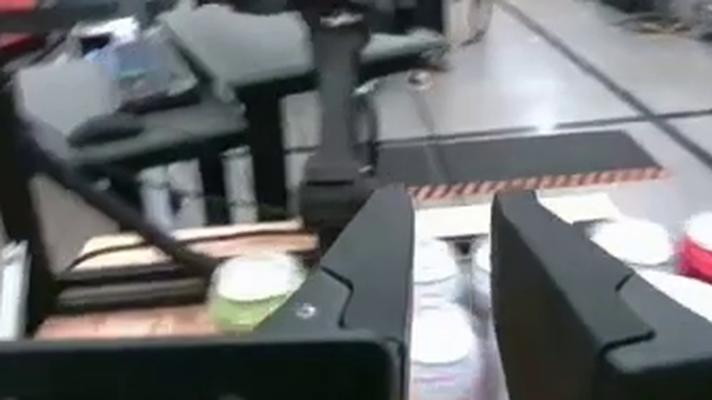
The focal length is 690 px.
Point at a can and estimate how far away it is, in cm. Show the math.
Location: (253, 283)
Edge pixels: (213, 322), (282, 253)
Apparent span = √((282 − 213)² + (322 − 253)²) = 98 px
True span ≈ 6.7 cm
Distance = focal length × true span / apparent span = 690 × 6.7 / 98 = 47.2 cm
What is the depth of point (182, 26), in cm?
164.8
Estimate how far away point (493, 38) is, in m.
4.68
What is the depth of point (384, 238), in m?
0.09
